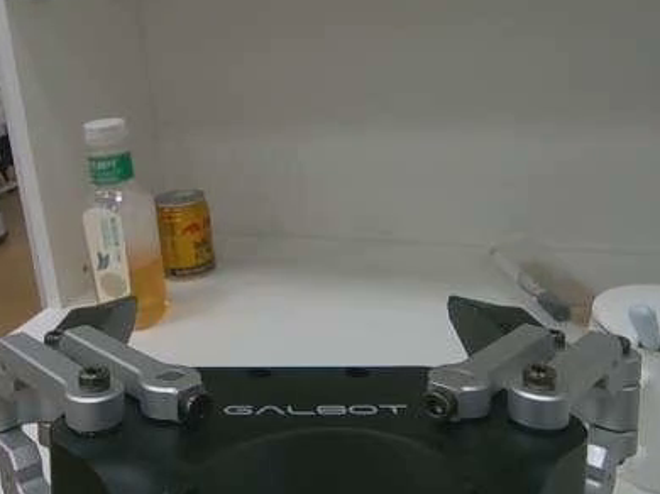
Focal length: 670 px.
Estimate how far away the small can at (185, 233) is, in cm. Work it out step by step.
Actual size ≈ 9.7 cm
Edges: (180, 190), (190, 275)
Size in the image = √((190 − 180)² + (275 − 190)²) = 86 px
Depth = focal length × actual size ÷ size in the image = 670 × 9.7 ÷ 86 = 75.6 cm
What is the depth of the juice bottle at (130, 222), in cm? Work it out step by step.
Actual size ≈ 6.7 cm
Edges: (85, 228), (156, 219)
Size in the image = √((156 − 85)² + (228 − 219)²) = 72 px
Depth = focal length × actual size ÷ size in the image = 670 × 6.7 ÷ 72 = 62.3 cm
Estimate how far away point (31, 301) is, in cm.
246.8
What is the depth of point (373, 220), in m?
0.799
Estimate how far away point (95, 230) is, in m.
0.625
